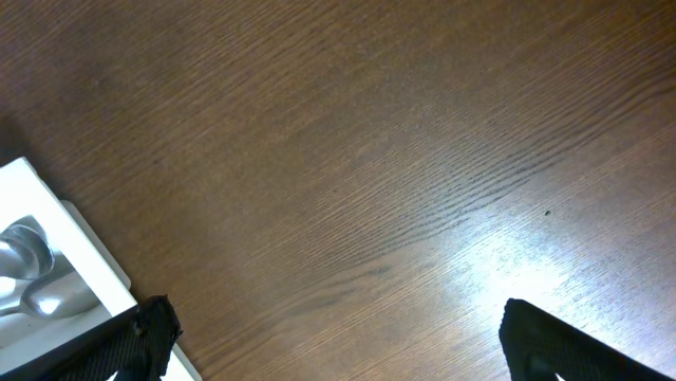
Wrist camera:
Prompt: For alignment with the spoon located at x=57, y=296, what lateral step should the arm take? Tell me briefly.
Response: That's 20.4 centimetres to the left.

Prompt: From the tips of the fingers, how far forward along the approach axis is the spoon located at x=57, y=296? Tell me briefly.
Response: The spoon located at x=57, y=296 is 12.0 centimetres ahead.

